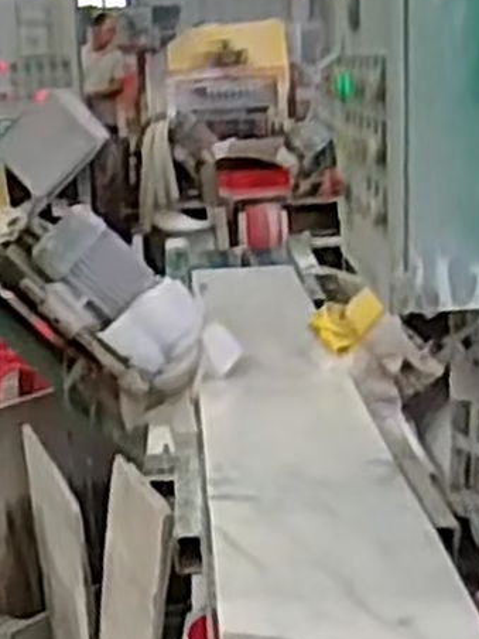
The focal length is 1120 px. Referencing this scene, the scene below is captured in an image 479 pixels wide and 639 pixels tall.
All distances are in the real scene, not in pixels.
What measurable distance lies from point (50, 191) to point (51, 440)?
602 mm

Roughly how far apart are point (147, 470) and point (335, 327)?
1.885ft

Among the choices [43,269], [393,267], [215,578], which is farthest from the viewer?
[43,269]

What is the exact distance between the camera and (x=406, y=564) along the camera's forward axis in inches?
55.59

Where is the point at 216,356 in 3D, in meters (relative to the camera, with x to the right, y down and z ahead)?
(-0.046, 0.077, 2.281)

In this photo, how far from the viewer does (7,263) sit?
223.3 cm

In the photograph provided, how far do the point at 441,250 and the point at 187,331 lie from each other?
1097mm

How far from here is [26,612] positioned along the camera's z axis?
2.612 metres

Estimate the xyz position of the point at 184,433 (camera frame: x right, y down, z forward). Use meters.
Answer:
(-0.099, 0.205, 2.006)

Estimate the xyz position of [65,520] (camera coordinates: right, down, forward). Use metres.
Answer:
(-0.338, 0.392, 2.144)

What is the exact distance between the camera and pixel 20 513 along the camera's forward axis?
8.571 ft

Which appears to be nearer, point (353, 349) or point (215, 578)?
point (215, 578)

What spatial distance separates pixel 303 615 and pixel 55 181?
1.173m

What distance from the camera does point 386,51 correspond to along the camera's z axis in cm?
119.1

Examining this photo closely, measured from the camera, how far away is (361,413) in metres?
2.126

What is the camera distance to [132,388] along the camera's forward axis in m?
2.279

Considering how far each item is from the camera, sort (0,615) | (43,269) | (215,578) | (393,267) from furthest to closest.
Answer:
(0,615), (43,269), (215,578), (393,267)

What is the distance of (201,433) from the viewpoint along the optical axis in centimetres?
193.1

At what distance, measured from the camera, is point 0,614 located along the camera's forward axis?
8.525ft

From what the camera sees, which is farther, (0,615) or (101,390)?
(0,615)

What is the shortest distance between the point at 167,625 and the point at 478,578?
19.95 inches

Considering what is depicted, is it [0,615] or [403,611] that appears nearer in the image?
[403,611]

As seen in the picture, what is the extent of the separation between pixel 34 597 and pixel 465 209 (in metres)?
1.768
